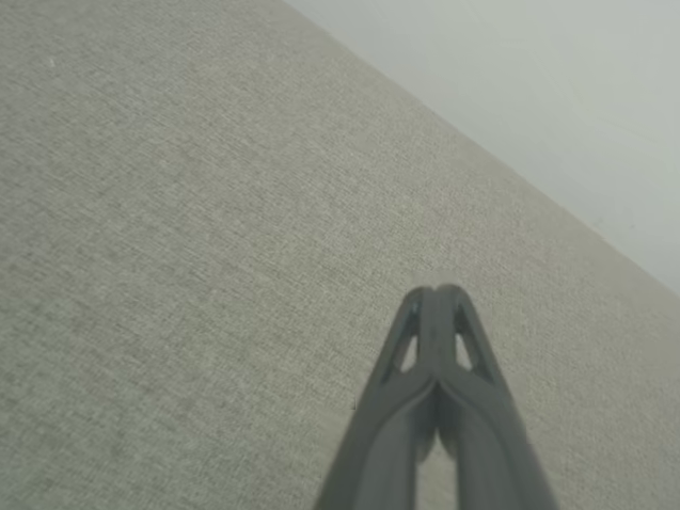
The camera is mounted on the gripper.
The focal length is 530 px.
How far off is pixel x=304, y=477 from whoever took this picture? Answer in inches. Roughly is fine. Depth: 7 inches.
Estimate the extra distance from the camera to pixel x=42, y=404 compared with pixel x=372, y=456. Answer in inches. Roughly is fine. by 4 inches
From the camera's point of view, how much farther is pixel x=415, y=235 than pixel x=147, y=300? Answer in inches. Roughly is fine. Looks like 4 inches.
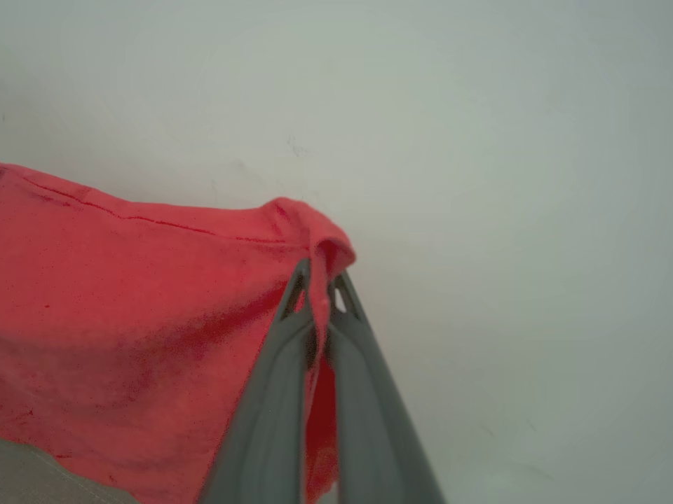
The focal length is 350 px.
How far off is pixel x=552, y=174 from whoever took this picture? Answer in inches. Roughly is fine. Depth: 9 inches.
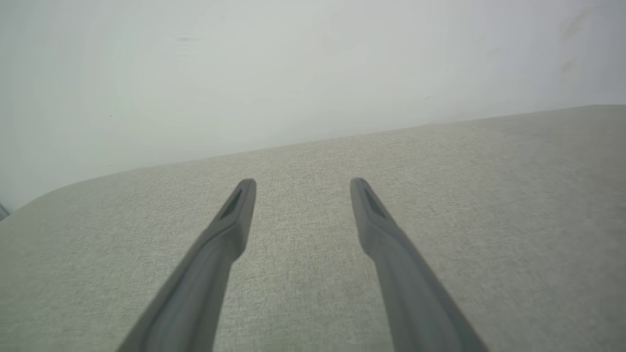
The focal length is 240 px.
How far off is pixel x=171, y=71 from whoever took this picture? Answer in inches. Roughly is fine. Depth: 18 inches.
